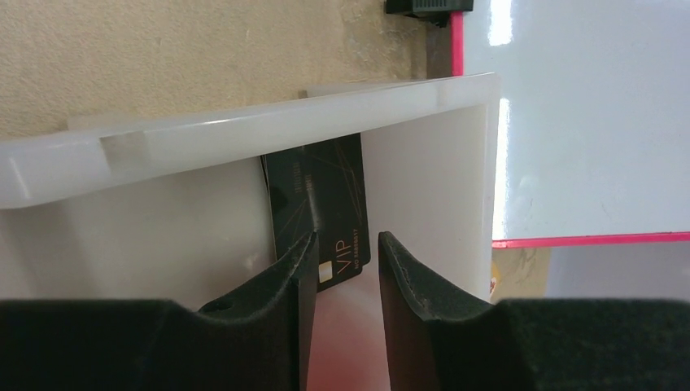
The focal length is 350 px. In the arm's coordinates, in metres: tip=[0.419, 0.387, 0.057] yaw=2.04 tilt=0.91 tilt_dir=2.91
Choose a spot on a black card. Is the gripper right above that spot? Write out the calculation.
Black card: pixel (315, 173)
Where the gripper would land: (301, 218)
Error right in the image ≈ 0.009 m
Error up in the image ≈ 0.021 m
Image right, in the arm's axes = (cos(yaw), sin(yaw)) = (cos(2.04), sin(2.04)) = (-0.452, 0.892)
Image up, in the arm's axes = (-sin(yaw), cos(yaw)) = (-0.892, -0.452)
Move = error right × image right + error up × image up = 0.009 × (-0.452, 0.892) + 0.021 × (-0.892, -0.452) = (-0.023, -0.001) m
Target = tip + move = (0.419, 0.387) + (-0.023, -0.001) = (0.396, 0.386) m
Distance to move = √((-0.023)² + (-0.001)²) = 0.023 m
Lined up (within 0.02 m)? 0.023 ≥ 0.02, so no
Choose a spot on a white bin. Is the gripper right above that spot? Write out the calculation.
White bin: pixel (135, 215)
Where the gripper would land: (301, 218)
Error right in the image ≈ -0.070 m
Error up in the image ≈ 0.013 m
Image right, in the arm's axes = (cos(yaw), sin(yaw)) = (cos(2.04), sin(2.04)) = (-0.452, 0.892)
Image up, in the arm's axes = (-sin(yaw), cos(yaw)) = (-0.892, -0.452)
Move = error right × image right + error up × image up = -0.070 × (-0.452, 0.892) + 0.013 × (-0.892, -0.452) = (0.020, -0.068) m
Target = tip + move = (0.419, 0.387) + (0.020, -0.068) = (0.439, 0.319) m
Distance to move = √(0.020² + (-0.068)²) = 0.071 m
Lined up (within 0.02 m)? 0.071 ≥ 0.02, so no
